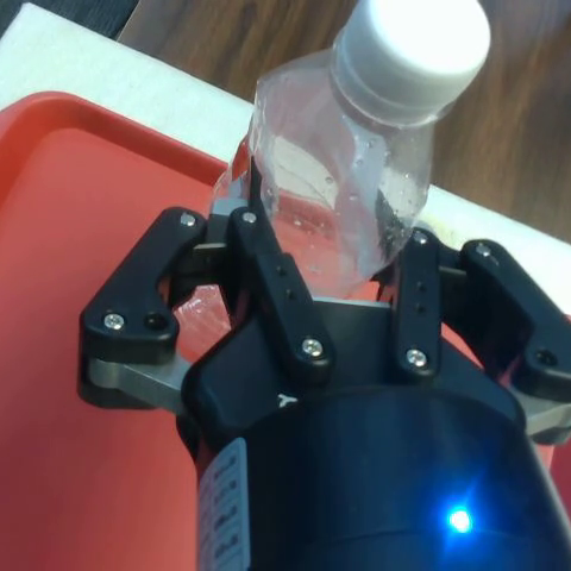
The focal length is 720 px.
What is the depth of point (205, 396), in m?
0.141
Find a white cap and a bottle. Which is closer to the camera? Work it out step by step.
White cap: pixel (407, 54), depth ≈ 17.6 cm
Bottle: pixel (339, 142), depth ≈ 19.9 cm
Depths: 17.6 < 19.9
Closer to the camera: white cap
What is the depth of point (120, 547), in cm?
33.5
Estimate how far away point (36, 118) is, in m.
0.387
